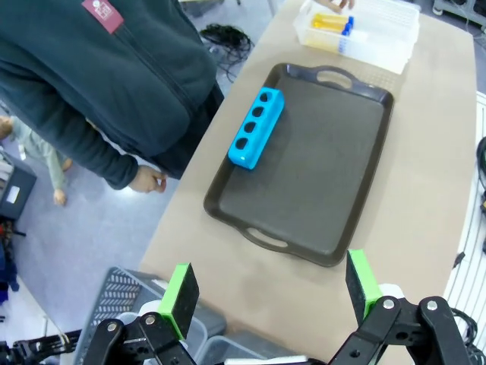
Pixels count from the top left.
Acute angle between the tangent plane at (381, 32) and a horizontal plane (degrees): 3
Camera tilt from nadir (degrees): 24
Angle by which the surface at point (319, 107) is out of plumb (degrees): 89
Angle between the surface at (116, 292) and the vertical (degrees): 3
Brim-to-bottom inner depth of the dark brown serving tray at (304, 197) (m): 0.024
